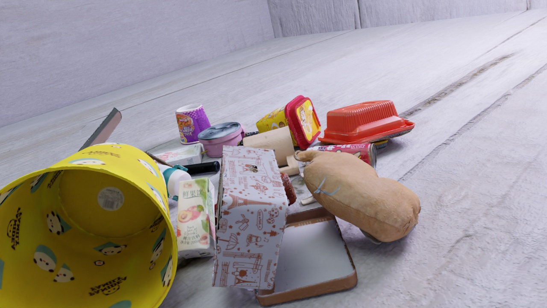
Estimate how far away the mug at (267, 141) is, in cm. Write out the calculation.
Edge pixels: (278, 128), (290, 176)
Real span ≈ 10.6 cm
Span in the image = √((290 - 278)² + (176 - 128)²) = 49 px
Focal length ≈ 390 px
Depth = focal length · real span / span in the image = 390 · 10.6 / 49 = 84.4 cm
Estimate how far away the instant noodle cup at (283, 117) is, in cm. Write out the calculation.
Edge pixels: (258, 132), (311, 100)
Real span ≈ 15.0 cm
Span in the image = √((311 - 258)² + (132 - 100)²) = 62 px
Depth = focal length · real span / span in the image = 390 · 15.0 / 62 = 94.4 cm
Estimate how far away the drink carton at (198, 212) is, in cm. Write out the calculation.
Edge pixels: (196, 179), (196, 257)
Real span ≈ 12.6 cm
Span in the image = 257 - 179 = 78 px
Depth = focal length · real span / span in the image = 390 · 12.6 / 78 = 63.0 cm
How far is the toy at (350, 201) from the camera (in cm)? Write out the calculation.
Edge pixels: (295, 152), (415, 225)
Real span ≈ 20.8 cm
Span in the image = √((415 - 295)² + (225 - 152)²) = 140 px
Depth = focal length · real span / span in the image = 390 · 20.8 / 140 = 57.9 cm
